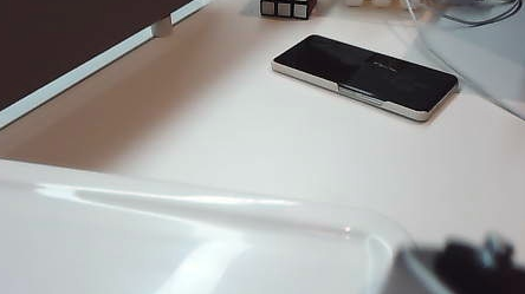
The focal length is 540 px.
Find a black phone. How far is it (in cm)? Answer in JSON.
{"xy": [408, 90], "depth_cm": 46.8}
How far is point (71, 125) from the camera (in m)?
0.457
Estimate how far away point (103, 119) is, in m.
0.464
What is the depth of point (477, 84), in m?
0.489
